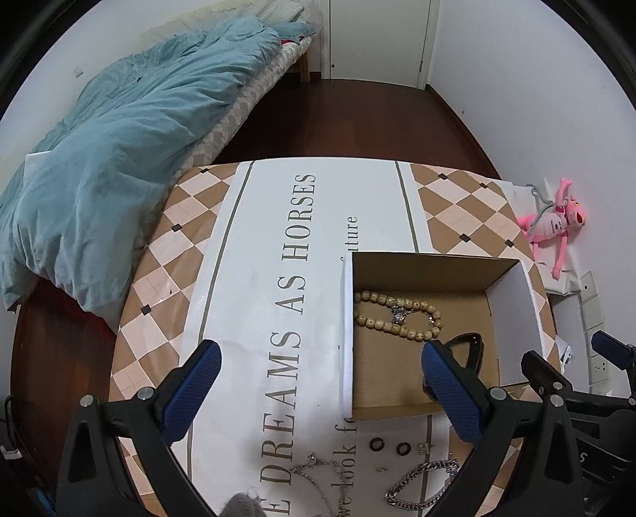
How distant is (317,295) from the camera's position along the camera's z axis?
0.243 meters

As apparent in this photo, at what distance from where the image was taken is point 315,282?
250mm

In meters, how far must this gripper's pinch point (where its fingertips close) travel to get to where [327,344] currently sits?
0.095

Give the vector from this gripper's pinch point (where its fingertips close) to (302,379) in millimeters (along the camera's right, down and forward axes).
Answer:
(-15, 62, 73)

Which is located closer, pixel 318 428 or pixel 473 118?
pixel 318 428

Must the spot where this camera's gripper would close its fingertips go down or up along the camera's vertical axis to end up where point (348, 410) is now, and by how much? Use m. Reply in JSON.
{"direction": "down", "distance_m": 0.049}

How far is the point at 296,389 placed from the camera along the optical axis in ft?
0.652

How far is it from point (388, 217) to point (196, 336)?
0.848ft

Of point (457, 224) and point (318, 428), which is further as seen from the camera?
point (457, 224)

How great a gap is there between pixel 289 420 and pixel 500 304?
0.241 m

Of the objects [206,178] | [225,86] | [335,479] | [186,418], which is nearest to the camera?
[186,418]

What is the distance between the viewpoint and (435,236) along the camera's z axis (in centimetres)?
27.7

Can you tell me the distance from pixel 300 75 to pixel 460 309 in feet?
7.124

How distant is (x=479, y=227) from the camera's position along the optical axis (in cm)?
28.5

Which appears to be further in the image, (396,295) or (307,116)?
(307,116)

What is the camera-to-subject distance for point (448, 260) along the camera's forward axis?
18.6 centimetres

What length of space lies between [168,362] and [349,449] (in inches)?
7.75

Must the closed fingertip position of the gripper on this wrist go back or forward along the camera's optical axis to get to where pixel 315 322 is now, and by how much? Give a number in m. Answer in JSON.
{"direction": "forward", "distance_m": 0.099}

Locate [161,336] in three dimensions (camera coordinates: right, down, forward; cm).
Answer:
(-17.3, 7.2, 21.9)

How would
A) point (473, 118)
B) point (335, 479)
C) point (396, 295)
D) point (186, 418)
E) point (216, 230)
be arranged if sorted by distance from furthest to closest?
point (473, 118), point (216, 230), point (396, 295), point (335, 479), point (186, 418)

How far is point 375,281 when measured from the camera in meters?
0.220

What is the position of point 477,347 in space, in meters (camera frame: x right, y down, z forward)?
(0.156, 0.076, 0.196)

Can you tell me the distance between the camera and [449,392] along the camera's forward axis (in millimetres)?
76

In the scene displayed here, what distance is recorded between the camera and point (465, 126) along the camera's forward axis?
1153mm

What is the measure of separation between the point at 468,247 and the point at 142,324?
16.10 inches

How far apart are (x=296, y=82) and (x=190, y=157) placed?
1868mm

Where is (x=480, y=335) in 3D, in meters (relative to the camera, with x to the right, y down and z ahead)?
(0.173, 0.069, 0.214)
